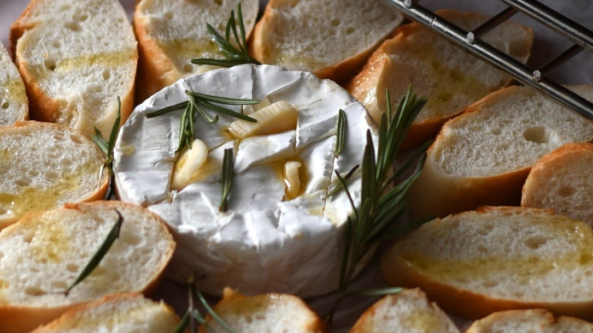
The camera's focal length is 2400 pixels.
Camera-to-rosemary sprig located at (380, 189) range in millimetres?
about 1044 mm
Distance of the baguette slice located at (513, 261) from the lens in millimetres?
about 1052 mm
